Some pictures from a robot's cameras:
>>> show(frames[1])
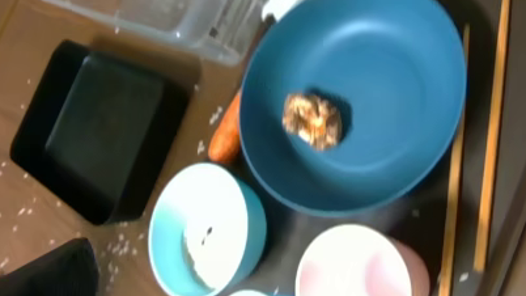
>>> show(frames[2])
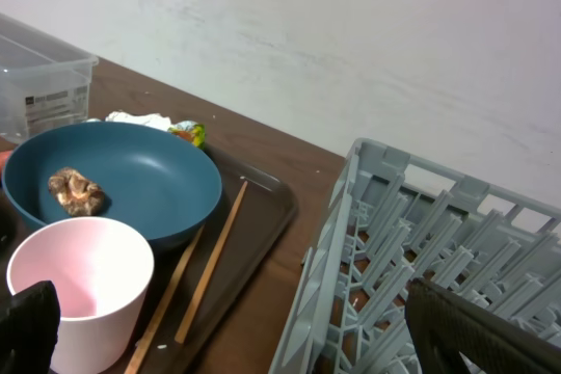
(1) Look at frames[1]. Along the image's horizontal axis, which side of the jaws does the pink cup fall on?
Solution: right
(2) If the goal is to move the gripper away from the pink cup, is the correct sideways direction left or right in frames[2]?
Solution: right
